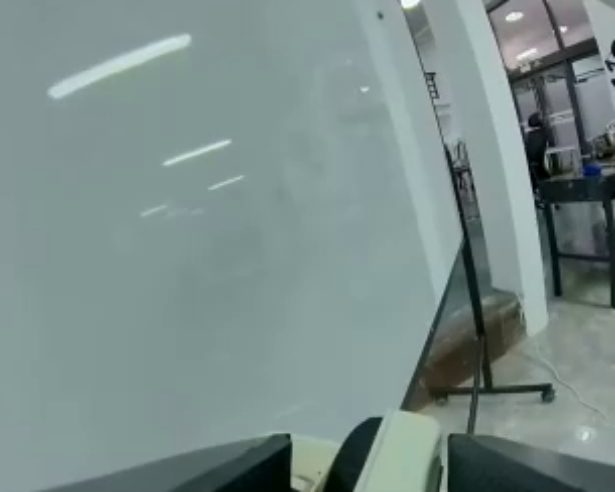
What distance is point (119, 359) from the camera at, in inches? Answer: The camera is 4.7in from point (119, 359).
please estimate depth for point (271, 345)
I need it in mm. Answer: 193mm from the camera.
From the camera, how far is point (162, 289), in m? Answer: It's roughly 0.145m from the lens.
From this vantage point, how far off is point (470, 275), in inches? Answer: 42.1in, roughly.
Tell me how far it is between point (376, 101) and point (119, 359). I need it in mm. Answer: Somewhere around 485mm.
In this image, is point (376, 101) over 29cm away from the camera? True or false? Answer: true
